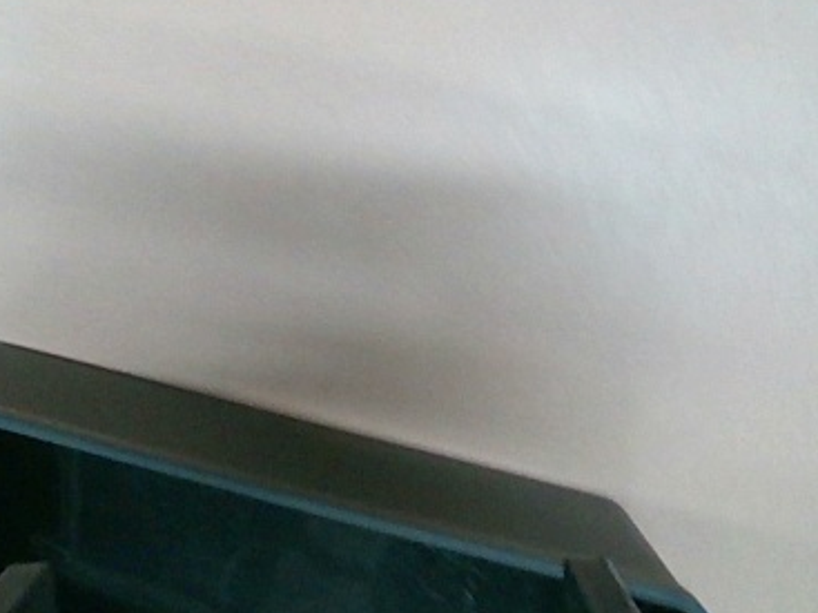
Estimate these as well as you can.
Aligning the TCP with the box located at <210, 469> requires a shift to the left.
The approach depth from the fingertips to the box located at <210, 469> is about 10cm.
